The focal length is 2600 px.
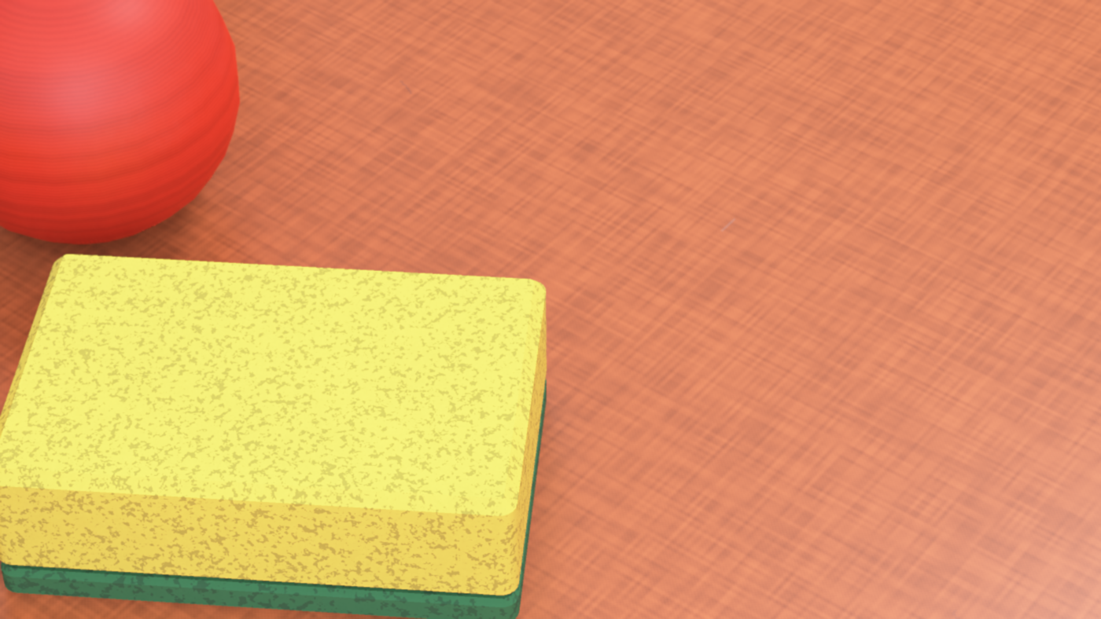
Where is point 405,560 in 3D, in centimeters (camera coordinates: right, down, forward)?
(-2.3, 4.0, 41.9)

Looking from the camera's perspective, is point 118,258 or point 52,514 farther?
point 118,258

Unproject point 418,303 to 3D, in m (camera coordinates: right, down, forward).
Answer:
(-0.023, -0.001, 0.444)

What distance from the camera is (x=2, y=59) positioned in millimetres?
463

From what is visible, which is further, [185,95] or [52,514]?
[185,95]

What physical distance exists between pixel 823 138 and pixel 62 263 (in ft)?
0.521

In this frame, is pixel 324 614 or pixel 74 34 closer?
pixel 324 614

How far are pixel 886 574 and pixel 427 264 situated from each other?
0.113 m

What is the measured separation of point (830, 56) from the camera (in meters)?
0.544

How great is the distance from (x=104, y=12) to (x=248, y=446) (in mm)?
94

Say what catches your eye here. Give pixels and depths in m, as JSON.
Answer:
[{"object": "sponge", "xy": [275, 438], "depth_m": 0.420}]

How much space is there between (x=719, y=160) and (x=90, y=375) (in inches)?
5.73

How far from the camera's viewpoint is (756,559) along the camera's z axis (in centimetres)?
43.9

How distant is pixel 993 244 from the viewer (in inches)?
19.64

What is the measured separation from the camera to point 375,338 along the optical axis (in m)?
0.438

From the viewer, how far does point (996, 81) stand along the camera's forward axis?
53.7 centimetres

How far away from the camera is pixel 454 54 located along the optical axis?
54.5cm

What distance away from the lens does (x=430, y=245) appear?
50.0cm
